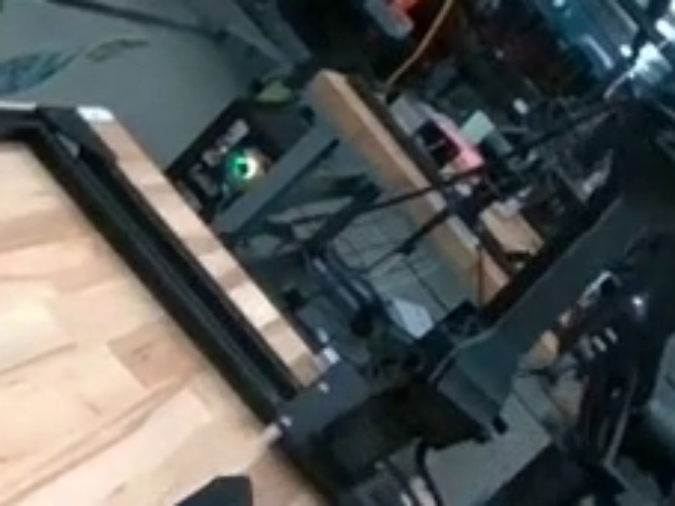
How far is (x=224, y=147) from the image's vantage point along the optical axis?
9.702 ft

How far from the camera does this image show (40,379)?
0.601 metres

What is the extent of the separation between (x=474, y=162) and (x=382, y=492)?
5.358ft

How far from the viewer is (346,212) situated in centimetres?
320.3

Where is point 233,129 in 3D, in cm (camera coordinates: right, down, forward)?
(-30.8, -36.3, 295.7)

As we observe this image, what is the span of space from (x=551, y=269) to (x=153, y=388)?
308 mm

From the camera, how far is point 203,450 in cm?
69.0

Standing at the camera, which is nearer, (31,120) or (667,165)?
(667,165)

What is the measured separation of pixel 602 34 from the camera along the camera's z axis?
4.557 m

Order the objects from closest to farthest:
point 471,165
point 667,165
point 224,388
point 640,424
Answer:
point 640,424 → point 667,165 → point 224,388 → point 471,165

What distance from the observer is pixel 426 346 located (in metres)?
0.766

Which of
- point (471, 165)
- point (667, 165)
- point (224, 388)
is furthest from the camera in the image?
point (471, 165)

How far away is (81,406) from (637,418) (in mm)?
346

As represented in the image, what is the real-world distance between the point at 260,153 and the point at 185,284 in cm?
208.3

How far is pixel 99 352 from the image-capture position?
675mm

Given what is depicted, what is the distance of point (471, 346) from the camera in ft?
2.390

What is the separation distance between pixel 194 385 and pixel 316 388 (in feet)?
0.471

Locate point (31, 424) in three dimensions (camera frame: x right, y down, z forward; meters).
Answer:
(-0.180, 0.101, 0.566)

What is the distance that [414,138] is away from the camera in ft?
7.743

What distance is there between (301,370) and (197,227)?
0.181 meters

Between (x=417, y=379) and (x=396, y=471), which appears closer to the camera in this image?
(x=417, y=379)

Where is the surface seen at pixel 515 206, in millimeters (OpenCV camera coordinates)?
(457, -114, 2469)
